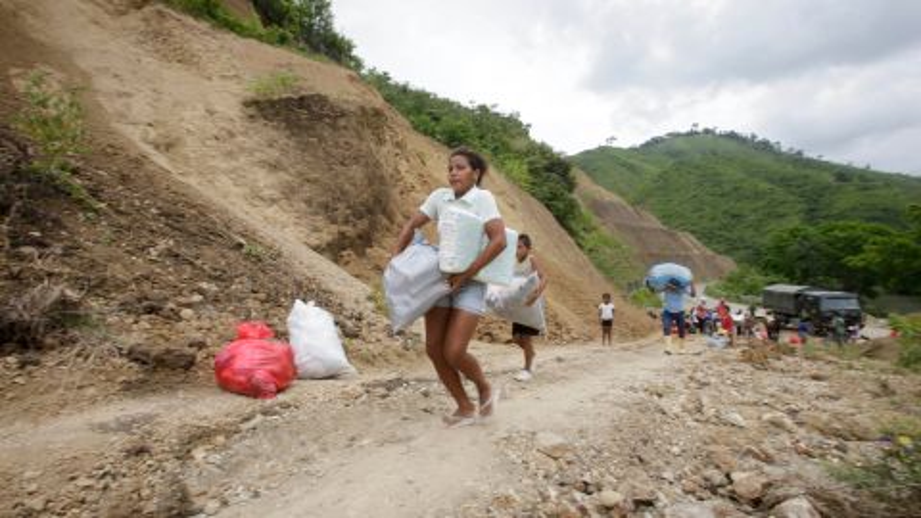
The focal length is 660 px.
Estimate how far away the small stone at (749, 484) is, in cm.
349.4
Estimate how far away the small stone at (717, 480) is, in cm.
371.1
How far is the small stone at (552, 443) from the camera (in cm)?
373.8
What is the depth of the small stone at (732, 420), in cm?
482.4
